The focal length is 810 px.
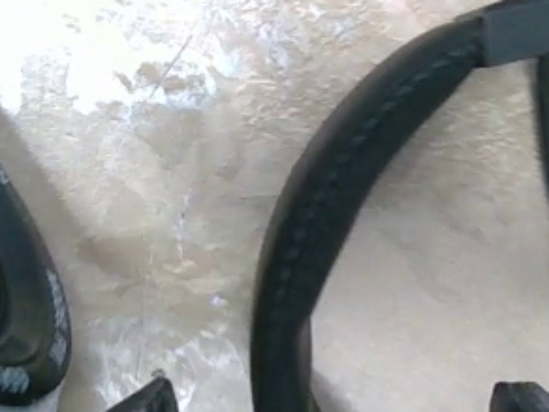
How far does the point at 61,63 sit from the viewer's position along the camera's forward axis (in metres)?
0.178

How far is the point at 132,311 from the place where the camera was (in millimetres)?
187

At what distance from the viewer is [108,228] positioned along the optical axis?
0.184 meters

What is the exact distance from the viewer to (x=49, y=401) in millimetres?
130

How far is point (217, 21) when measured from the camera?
0.180 m

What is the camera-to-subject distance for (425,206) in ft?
0.622

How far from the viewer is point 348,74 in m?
0.184

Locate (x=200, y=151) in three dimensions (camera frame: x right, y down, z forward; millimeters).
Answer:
(-15, -12, 183)

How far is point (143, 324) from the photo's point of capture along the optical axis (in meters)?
0.188

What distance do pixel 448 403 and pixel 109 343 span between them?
0.272 ft

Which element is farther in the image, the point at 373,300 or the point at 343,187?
the point at 373,300

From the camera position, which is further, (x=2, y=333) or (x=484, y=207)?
(x=484, y=207)

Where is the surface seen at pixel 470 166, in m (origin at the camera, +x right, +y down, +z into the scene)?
(0.047, -0.009, 0.189)

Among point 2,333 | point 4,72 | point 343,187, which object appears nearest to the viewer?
point 2,333

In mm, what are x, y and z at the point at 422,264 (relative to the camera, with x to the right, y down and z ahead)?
(36, 14, 192)

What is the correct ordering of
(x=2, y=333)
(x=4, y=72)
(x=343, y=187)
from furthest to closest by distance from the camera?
(x=4, y=72) > (x=343, y=187) > (x=2, y=333)

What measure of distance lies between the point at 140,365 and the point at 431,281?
0.071 meters

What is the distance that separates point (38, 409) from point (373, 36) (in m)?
0.106

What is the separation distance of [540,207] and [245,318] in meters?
0.076

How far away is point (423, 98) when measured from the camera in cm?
14.4

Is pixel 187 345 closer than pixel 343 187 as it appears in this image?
No

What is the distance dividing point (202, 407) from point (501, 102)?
0.101 meters
